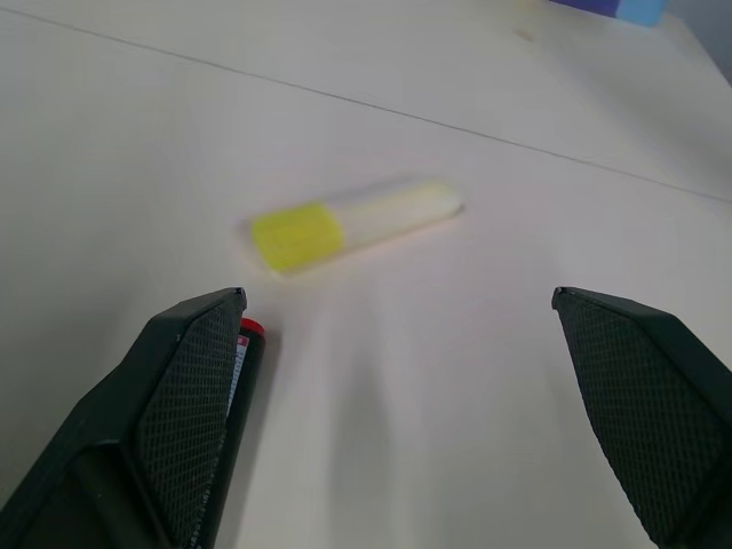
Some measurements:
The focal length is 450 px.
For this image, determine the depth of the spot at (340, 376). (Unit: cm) About 18.7 cm
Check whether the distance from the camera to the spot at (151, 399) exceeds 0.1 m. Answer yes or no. No
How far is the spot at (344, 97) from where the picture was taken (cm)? About 33.2 cm
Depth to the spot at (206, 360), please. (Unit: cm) About 7.8 cm
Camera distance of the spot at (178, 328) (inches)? About 2.8 in
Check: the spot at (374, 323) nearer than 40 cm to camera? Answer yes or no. Yes
